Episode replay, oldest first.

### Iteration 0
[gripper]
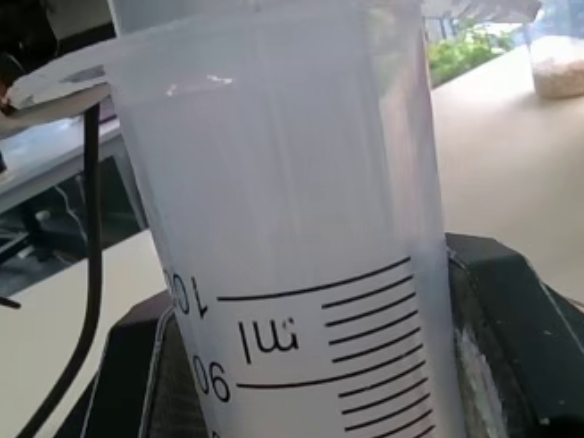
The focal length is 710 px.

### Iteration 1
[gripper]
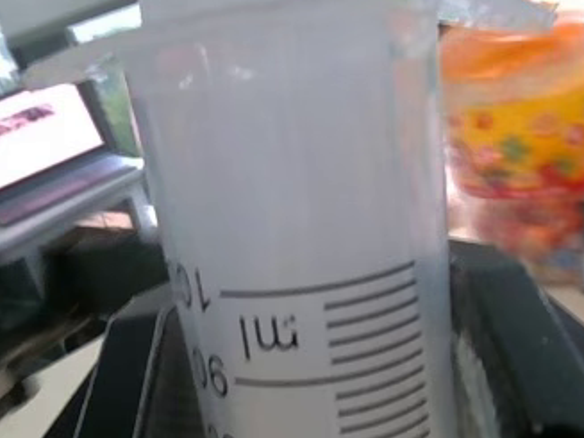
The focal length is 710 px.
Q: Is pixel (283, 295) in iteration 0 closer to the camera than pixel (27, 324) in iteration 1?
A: Yes.
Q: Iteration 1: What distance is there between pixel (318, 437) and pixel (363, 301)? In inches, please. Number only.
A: 0.6
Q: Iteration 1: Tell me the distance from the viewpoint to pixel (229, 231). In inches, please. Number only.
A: 2.9
